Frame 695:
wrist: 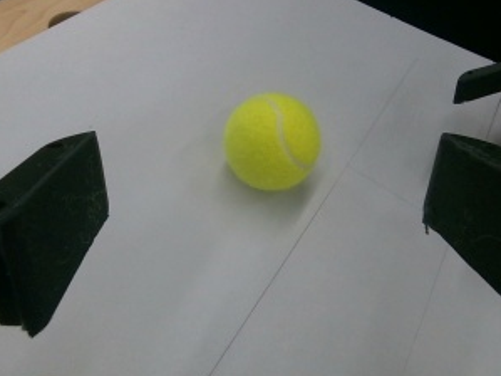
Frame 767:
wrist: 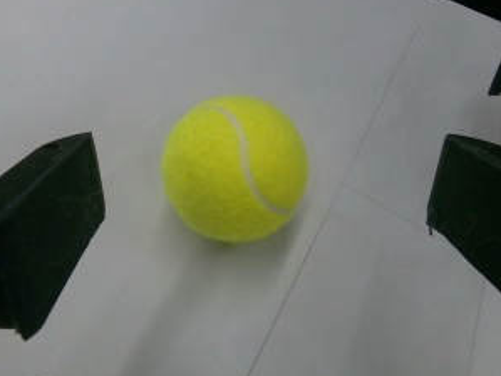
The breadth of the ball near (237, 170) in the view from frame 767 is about 0.06 meters.
